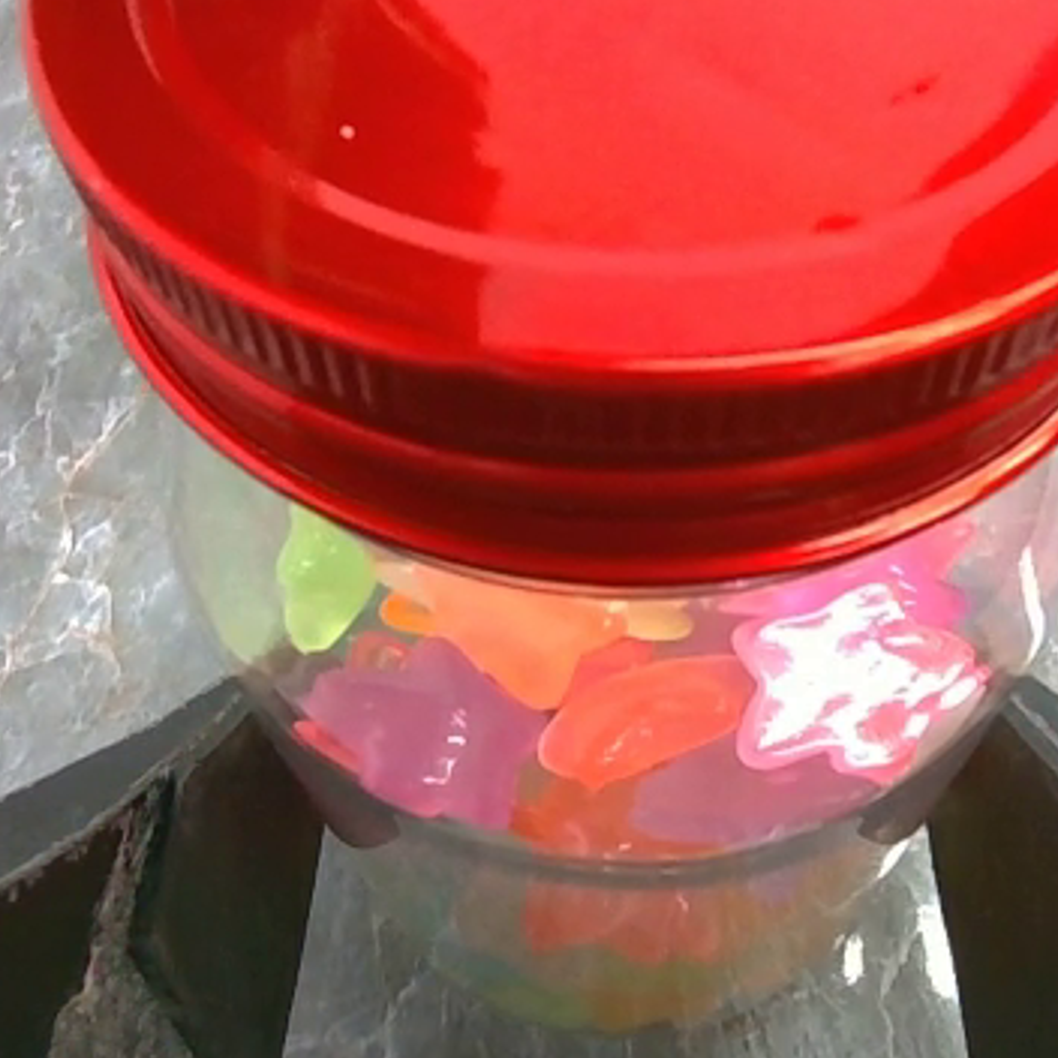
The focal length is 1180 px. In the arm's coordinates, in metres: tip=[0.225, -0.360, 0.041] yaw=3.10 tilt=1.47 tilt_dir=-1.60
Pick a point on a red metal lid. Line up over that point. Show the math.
Red metal lid: at (629, 115)
Going straight down, the gripper lands at: (633, 656)
Offset right in the image ≈ 0.010 m
Offset up in the image ≈ -0.023 m, ignoring height (the point only appears above the landing spot because of the viewpoint)
Image right, in the arm's axes = (cos(yaw), sin(yaw)) = (cos(3.10), sin(3.10)) = (-0.999, 0.042)
Image up, in the arm's axes = (-sin(yaw), cos(yaw)) = (-0.042, -0.999)
Move = offset right × image right + offset up × image up = 0.010 × (-0.999, 0.042) + (-0.023) × (-0.042, -0.999) = (-0.009, 0.023) m
Goal = tip + move = (0.225, -0.360) + (-0.009, 0.023) = (0.216, -0.337) m
Length of the move = √((-0.009)² + 0.023²) = 0.025 m
Lined up already (within 0.02 m)? 0.025 ≥ 0.02, so no
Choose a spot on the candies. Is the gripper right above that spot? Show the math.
Candies: at (659, 686)
Going straight down, the gripper lands at: (633, 656)
Offset right in the image ≈ 0.009 m
Offset up in the image ≈ -0.038 m
Image right, in the arm's axes = (cos(yaw), sin(yaw)) = (cos(3.10), sin(3.10)) = (-0.999, 0.042)
Image up, in the arm's axes = (-sin(yaw), cos(yaw)) = (-0.042, -0.999)
Move = offset right × image right + offset up × image up = 0.009 × (-0.999, 0.042) + (-0.038) × (-0.042, -0.999) = (-0.007, 0.038) m
Goal = tip + move = (0.225, -0.360) + (-0.007, 0.038) = (0.218, -0.322) m
Length of the move = √((-0.007)² + 0.038²) = 0.039 m
Lined up (within 0.02 m)? 0.039 ≥ 0.02, so no
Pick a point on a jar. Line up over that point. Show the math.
Jar: at (629, 822)
Going straight down, the gripper lands at: (633, 656)
Offset right in the image ≈ 0.006 m
Offset up in the image ≈ -0.042 m
Image right, in the arm's axes = (cos(yaw), sin(yaw)) = (cos(3.10), sin(3.10)) = (-0.999, 0.042)
Image up, in the arm's axes = (-sin(yaw), cos(yaw)) = (-0.042, -0.999)
Move = offset right × image right + offset up × image up = 0.006 × (-0.999, 0.042) + (-0.042) × (-0.042, -0.999) = (-0.004, 0.042) m
Goal = tip + move = (0.225, -0.360) + (-0.004, 0.042) = (0.221, -0.318) m
Length of the move = √((-0.004)² + 0.042²) = 0.042 m
Lined up already (within 0.02 m)? 0.042 ≥ 0.02, so no
